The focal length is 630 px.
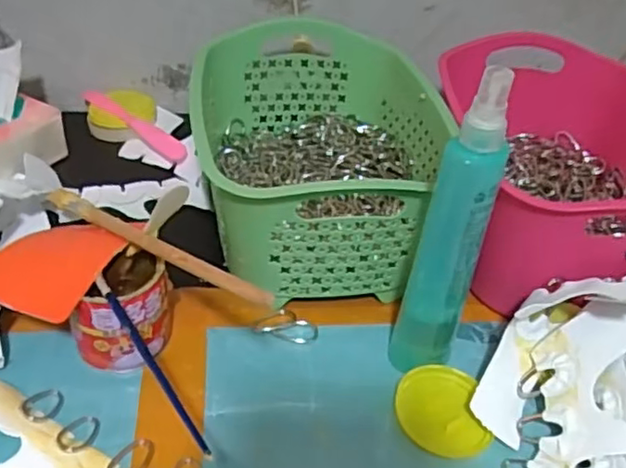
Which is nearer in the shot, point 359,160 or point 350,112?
point 359,160

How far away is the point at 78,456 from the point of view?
372 mm

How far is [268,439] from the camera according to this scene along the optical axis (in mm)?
394

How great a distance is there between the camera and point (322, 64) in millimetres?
614

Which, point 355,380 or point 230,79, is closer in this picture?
point 355,380

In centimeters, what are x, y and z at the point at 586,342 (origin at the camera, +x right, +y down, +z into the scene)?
(17.6, 7.0, 40.7)

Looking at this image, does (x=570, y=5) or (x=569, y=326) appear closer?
(x=569, y=326)

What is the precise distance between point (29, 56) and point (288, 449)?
1.618ft

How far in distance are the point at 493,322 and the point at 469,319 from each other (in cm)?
1.8

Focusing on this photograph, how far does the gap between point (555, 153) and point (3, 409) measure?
0.511m

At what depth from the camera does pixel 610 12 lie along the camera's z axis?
2.196ft

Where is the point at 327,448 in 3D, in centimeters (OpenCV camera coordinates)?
(0.9, 13.3, 39.3)

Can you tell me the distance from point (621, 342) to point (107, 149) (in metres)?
0.516

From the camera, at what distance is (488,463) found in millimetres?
391

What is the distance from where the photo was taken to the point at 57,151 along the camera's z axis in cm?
60.0

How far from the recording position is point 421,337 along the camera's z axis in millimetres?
426

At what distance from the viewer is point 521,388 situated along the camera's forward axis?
1.403 feet

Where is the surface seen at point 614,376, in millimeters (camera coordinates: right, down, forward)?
(188, 89, 393)

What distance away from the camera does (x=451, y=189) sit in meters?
0.354

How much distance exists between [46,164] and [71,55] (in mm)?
139

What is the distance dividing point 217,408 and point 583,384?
23.4 centimetres

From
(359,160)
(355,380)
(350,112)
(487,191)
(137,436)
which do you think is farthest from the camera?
(350,112)

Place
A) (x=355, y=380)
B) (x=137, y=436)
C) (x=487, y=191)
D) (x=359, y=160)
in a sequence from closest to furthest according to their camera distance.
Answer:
(x=487, y=191)
(x=137, y=436)
(x=355, y=380)
(x=359, y=160)
